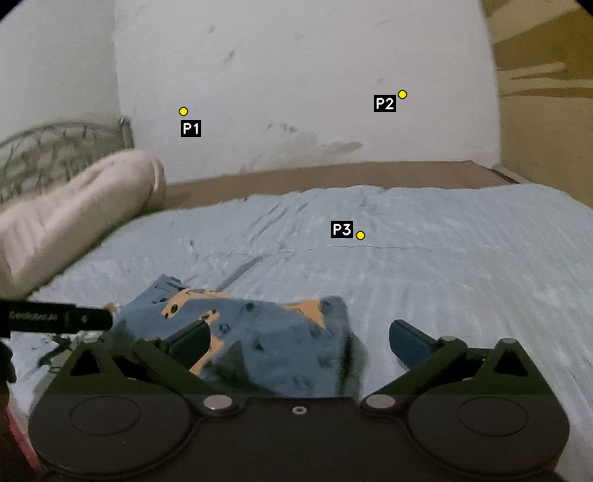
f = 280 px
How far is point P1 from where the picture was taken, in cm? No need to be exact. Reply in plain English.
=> From the lens, point P1 is about 140 cm away.
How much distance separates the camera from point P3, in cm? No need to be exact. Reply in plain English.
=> The depth of point P3 is 37 cm.
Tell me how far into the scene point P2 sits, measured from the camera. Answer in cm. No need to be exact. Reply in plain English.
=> The estimated depth of point P2 from the camera is 108 cm.
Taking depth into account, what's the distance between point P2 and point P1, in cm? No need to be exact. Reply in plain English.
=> The distance separating point P2 and point P1 is roughly 123 cm.
